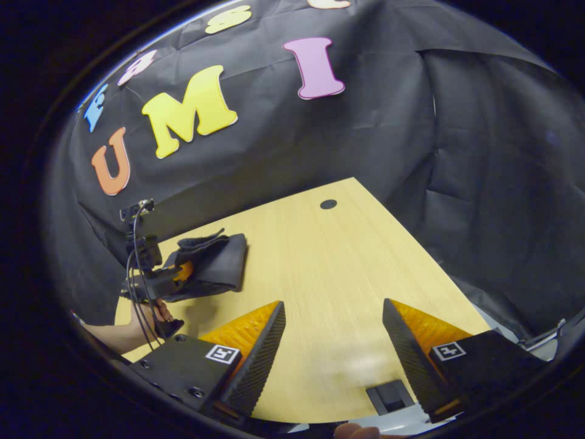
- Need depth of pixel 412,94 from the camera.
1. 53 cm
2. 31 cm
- 1. 53 cm
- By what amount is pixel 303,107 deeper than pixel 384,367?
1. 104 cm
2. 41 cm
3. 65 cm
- 2. 41 cm
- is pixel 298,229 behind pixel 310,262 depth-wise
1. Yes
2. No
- 1. Yes
